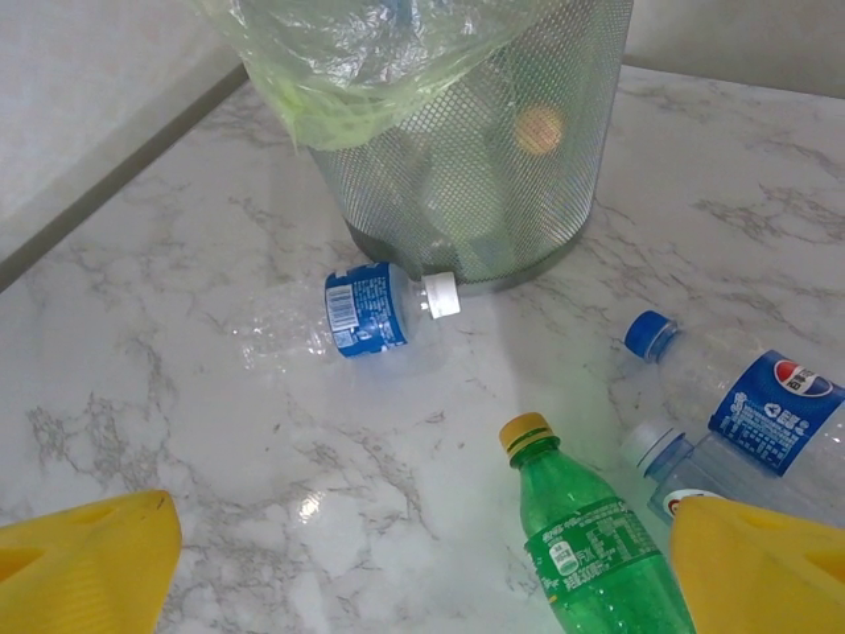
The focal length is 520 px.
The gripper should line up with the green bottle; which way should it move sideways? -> right
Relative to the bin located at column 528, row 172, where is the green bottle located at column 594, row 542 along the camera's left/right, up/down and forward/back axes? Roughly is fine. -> 1 centimetre right / 19 centimetres down / 8 centimetres back
